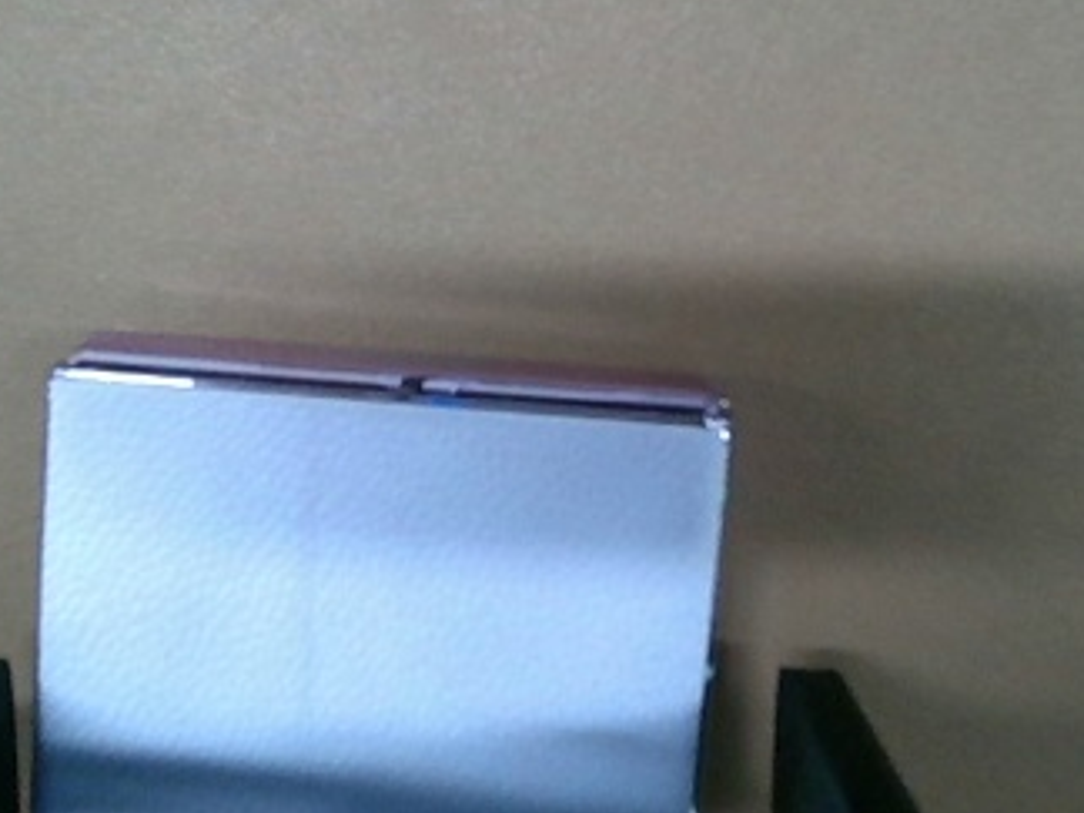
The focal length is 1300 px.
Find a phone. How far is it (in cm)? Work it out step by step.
Position in the image: (376, 610)
Endpoints: (38, 677), (699, 711)
Span in the image = √((699 − 38)² + (711 − 677)²) = 662 px
True span ≈ 7.4 cm
Depth = focal length × true span ÷ span in the image = 1300 × 7.4 ÷ 662 = 14.5 cm
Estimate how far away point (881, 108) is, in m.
0.148
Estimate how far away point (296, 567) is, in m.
0.142
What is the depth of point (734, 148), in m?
0.149
